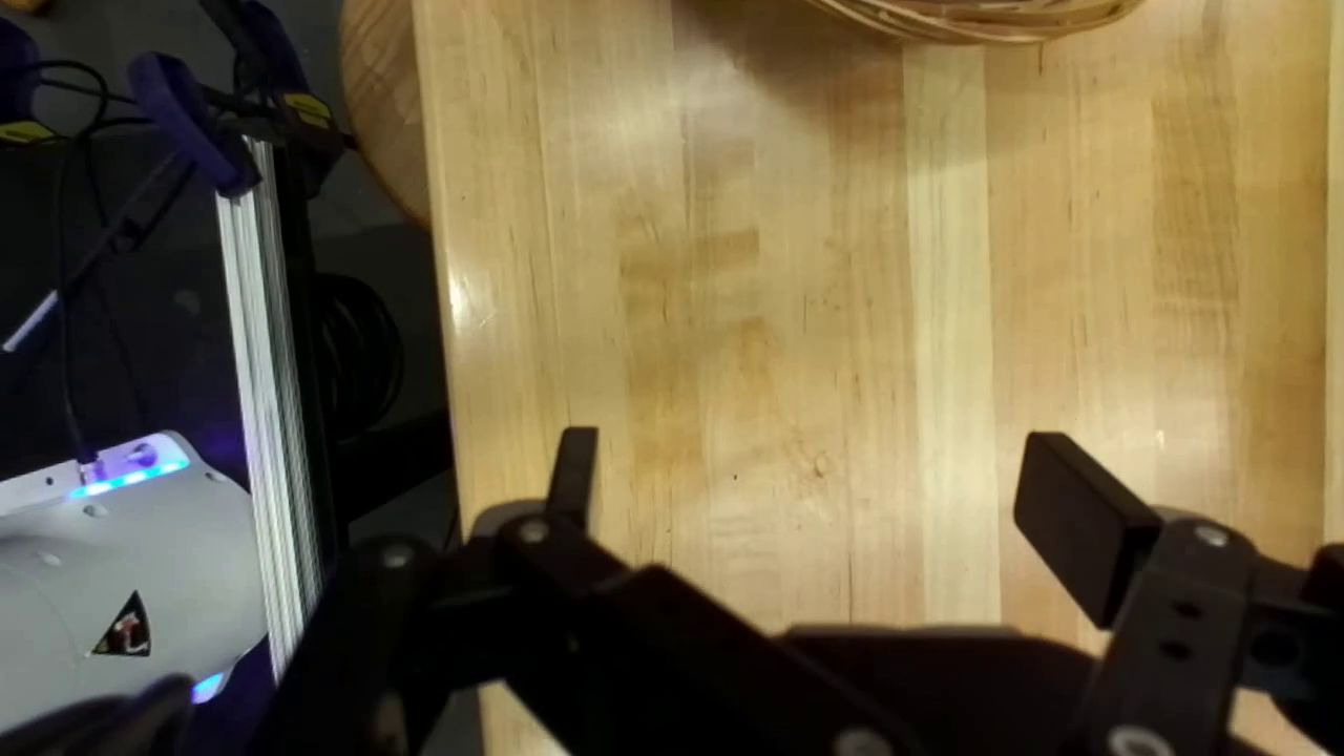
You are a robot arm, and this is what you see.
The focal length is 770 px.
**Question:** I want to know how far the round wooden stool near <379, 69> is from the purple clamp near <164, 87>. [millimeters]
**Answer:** about 228 millimetres

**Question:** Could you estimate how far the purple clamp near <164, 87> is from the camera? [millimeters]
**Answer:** about 437 millimetres

